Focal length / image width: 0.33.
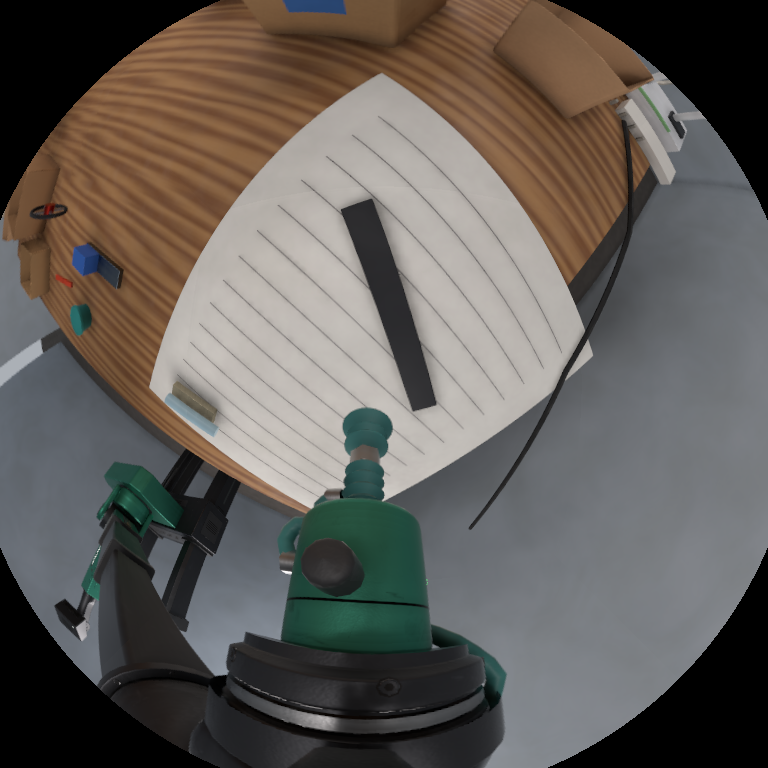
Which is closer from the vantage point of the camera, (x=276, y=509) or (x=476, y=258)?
(x=476, y=258)

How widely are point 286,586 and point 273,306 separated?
2188 mm

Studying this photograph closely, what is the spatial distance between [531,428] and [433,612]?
0.983m

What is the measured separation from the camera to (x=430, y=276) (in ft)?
1.205

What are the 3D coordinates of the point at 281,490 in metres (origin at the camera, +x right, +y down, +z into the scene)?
(-0.295, 0.306, 0.638)

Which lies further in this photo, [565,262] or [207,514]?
[207,514]

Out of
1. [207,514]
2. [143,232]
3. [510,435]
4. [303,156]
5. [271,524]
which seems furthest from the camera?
[271,524]

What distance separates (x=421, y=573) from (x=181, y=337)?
580 mm

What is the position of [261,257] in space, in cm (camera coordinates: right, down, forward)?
(-20.1, -20.8, 34.3)

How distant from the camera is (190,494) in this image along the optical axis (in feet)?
5.015

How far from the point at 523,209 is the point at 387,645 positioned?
492 mm

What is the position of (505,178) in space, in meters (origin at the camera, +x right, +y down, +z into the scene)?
(0.197, -0.334, 0.278)

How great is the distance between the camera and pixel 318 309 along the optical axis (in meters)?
0.393

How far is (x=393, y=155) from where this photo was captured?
0.267 meters

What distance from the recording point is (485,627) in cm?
58.0

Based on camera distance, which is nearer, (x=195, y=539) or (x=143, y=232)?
(x=143, y=232)

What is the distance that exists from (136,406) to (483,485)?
1432 millimetres

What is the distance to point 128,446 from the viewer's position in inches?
52.00

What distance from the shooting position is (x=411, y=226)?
32.7cm

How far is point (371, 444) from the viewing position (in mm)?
107

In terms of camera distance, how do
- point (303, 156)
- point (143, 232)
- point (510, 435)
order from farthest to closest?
1. point (510, 435)
2. point (143, 232)
3. point (303, 156)

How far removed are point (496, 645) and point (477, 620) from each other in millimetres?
149

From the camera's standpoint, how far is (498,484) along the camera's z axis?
1011 millimetres
